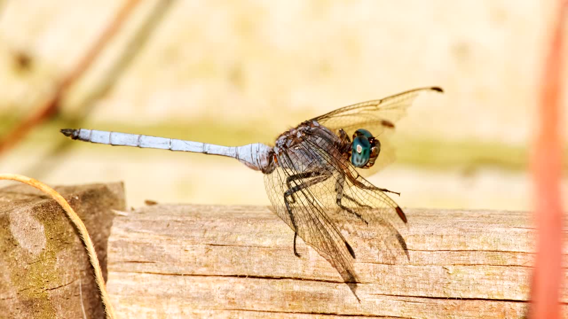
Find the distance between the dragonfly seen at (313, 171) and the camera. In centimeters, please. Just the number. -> 9.0
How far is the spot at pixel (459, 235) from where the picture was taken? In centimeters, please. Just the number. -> 6.6
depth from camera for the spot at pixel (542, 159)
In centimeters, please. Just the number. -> 5.3
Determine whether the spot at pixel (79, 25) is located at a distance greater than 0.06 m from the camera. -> yes
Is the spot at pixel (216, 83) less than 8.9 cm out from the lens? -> no
